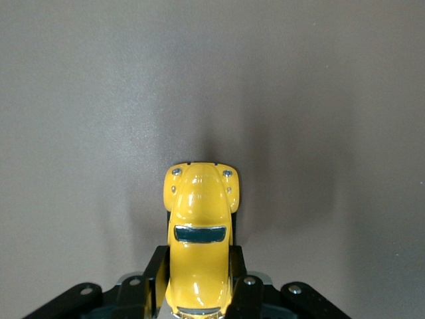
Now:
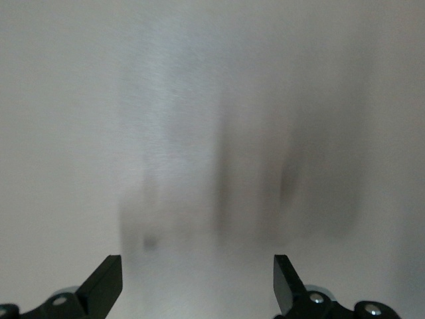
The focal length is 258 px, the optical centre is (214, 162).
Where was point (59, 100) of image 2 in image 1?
out of view
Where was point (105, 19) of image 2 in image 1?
[40, 268]
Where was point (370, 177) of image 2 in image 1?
out of view
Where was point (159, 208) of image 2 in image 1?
out of view
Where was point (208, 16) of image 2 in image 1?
[132, 257]
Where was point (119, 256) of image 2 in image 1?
on the gripper
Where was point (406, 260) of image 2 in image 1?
out of view
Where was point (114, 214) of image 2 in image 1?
out of view
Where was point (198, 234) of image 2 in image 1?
out of view
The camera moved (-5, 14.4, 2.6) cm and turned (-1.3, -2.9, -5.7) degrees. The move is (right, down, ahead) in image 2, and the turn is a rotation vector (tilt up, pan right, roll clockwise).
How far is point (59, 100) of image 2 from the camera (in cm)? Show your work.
Same point in image 1: out of view, so can't triangulate
Estimated depth ≈ 16.4 cm
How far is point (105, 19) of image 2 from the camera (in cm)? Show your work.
Same point in image 1: (40, 268)
Lens distortion: small
With the camera's turn undone = (40, 268) rotated by (1.3, 2.9, 5.7) degrees = (51, 242)
Parallax in y = 242 - 19 = 223 px
Pixels from centre = 242 - 162 = 80 px
Depth = (focal length * move down - pixels from centre * move ahead) / parallax = (258 * 14.4 - 80 * 2.6) / 223 = (3715.2 - 208) / 223 = 3507.2 / 223 = 15.7 cm
